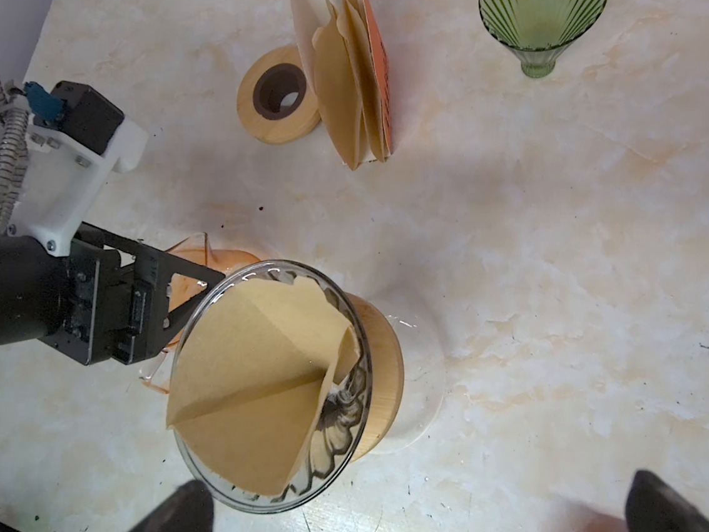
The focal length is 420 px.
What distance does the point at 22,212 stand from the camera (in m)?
0.278

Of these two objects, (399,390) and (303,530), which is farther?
(303,530)

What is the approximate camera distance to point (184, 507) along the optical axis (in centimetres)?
9.2

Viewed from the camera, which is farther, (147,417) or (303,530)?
(147,417)

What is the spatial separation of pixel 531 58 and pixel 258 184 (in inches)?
11.46

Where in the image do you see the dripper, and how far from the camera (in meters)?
[339, 422], 0.201 meters

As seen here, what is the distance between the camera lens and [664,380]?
286mm

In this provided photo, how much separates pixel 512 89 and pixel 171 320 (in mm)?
338

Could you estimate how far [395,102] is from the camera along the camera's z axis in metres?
0.421

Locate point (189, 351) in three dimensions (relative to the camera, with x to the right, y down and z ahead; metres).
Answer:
(-0.081, 0.040, 0.229)

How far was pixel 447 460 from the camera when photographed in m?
0.339

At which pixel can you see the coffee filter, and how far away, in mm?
(258, 381), 253 mm

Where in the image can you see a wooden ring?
(280, 102)

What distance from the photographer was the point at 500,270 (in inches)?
13.75

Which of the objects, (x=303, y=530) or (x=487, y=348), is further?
(x=303, y=530)

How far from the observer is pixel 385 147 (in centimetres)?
39.5

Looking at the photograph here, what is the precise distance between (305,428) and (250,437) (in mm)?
28

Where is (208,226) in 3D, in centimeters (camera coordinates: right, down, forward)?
(-15.1, -4.0, 47.8)

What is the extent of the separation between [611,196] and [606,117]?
0.069 metres

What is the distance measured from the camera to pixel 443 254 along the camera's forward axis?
371mm
